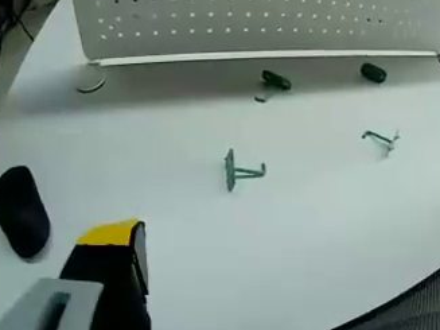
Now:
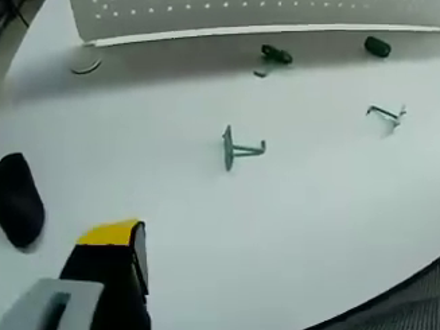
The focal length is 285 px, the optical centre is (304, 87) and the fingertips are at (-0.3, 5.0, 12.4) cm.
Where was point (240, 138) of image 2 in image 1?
[242, 160]
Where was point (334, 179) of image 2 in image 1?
[331, 201]
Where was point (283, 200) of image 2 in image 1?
[282, 219]
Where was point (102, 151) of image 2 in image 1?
[107, 169]
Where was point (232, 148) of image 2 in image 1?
[233, 171]
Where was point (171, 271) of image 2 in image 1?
[173, 282]
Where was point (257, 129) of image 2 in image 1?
[257, 152]
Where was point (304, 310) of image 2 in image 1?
[304, 318]
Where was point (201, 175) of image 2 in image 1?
[202, 195]
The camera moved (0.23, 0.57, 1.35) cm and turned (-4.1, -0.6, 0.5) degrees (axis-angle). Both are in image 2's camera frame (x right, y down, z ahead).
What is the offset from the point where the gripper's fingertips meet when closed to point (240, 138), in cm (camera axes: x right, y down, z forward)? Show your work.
In image 1: (242, 160)
Lens distortion: small
With the camera's turn undone = (242, 160) rotated by (4.1, 0.6, -0.5) degrees = (247, 139)
Shift in x = 247 − 240 = 7 px, too small to triangulate
Depth ≈ 29.0 cm
Right of the camera ≈ -6.7 cm
Down from the camera ≈ 5.3 cm
From the fingertips = (right, down, depth) − fingertips = (-6.7, 5.3, 29.0) − (-0.3, 5.0, 12.4) = (-6.4, 0.3, 16.6) cm
Would the fingertips close on that exact spot? no
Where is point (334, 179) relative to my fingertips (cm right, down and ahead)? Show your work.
In image 1: (331, 201)
Lens distortion: small
With the camera's turn undone = (331, 201) rotated by (4.1, 0.6, -0.5) degrees = (334, 178)
Shift in y = 178 − 179 = -1 px, too small to triangulate
Depth ≈ 28.0 cm
Right of the camera ≈ 3.1 cm
Down from the camera ≈ 9.4 cm
From the fingertips = (right, down, depth) − fingertips = (3.1, 9.4, 28.0) − (-0.3, 5.0, 12.4) = (3.4, 4.4, 15.6) cm
Would the fingertips close on that exact spot? no
